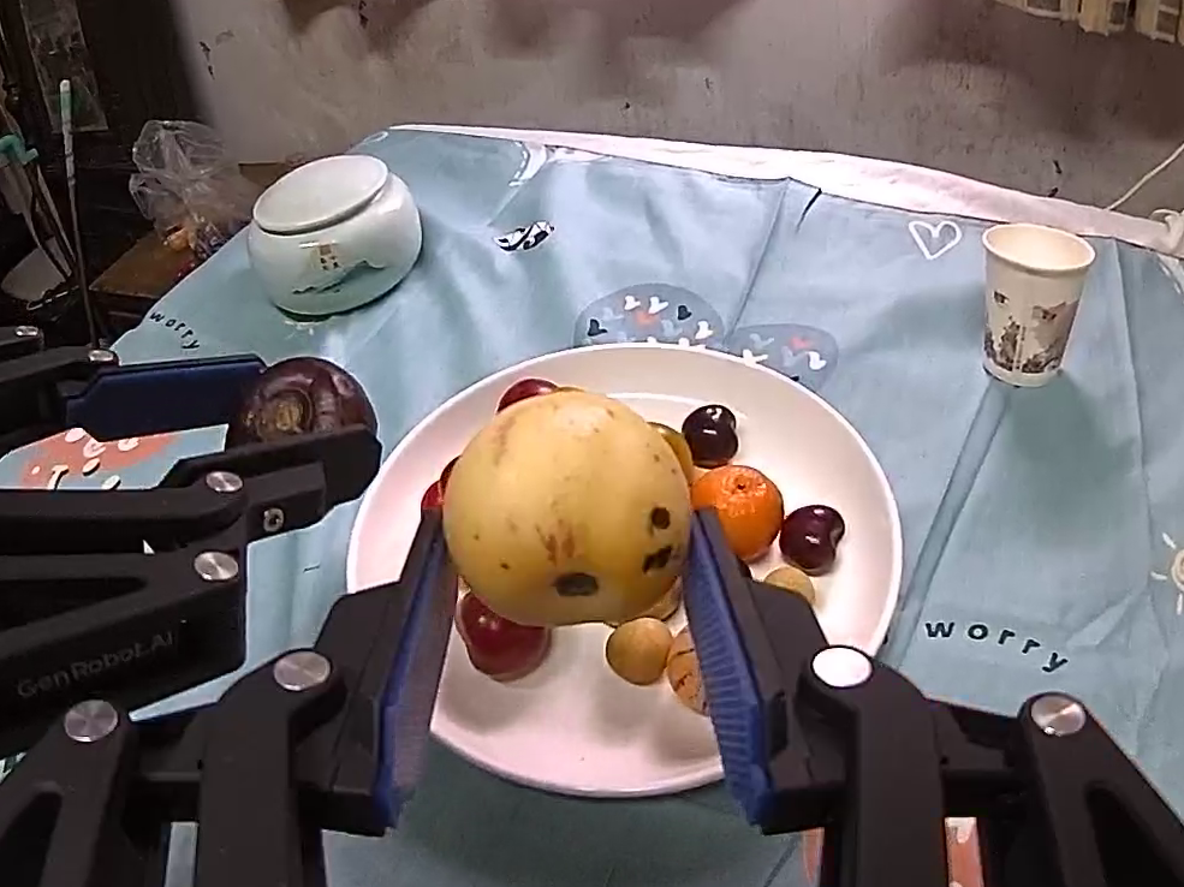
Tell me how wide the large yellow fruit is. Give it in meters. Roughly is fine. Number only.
0.04
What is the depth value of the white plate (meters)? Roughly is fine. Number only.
0.28
